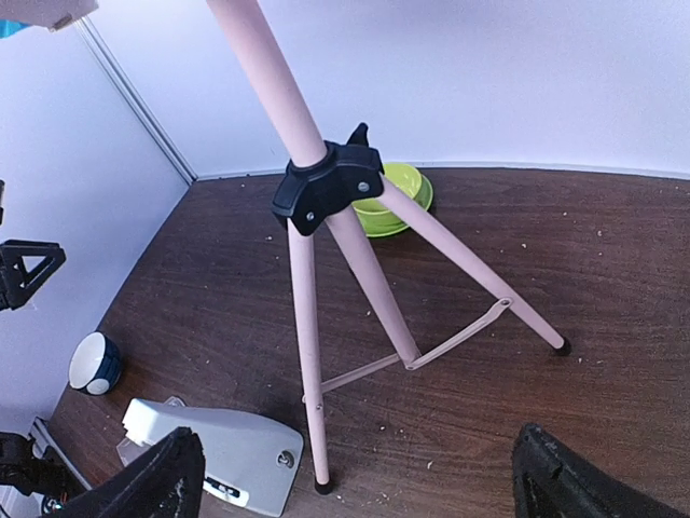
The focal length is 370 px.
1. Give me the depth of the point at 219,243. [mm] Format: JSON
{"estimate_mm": 673}
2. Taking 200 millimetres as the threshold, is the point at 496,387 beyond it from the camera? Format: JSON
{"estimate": true}
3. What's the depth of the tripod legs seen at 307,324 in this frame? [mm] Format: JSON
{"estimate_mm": 222}
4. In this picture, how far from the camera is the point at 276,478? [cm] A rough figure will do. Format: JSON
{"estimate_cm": 33}
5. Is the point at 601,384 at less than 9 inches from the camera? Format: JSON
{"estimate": false}
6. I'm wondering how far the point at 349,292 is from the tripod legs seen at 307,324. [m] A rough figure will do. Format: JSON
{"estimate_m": 0.28}
